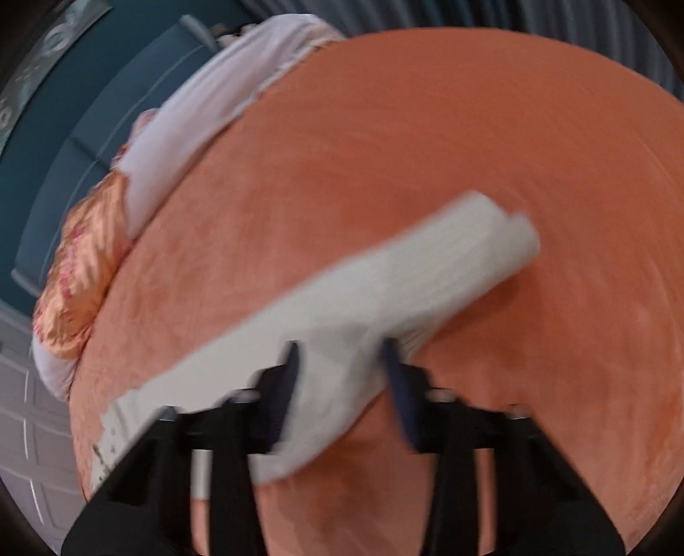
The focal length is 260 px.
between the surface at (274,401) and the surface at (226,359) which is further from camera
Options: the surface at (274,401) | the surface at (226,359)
the surface at (226,359)
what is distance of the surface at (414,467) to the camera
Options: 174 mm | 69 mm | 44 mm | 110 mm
110 mm
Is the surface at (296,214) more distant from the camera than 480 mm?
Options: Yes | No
No
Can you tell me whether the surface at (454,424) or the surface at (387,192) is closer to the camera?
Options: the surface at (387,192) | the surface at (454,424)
the surface at (454,424)
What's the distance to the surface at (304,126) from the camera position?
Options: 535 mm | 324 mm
324 mm
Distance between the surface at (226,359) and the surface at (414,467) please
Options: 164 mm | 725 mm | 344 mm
164 mm
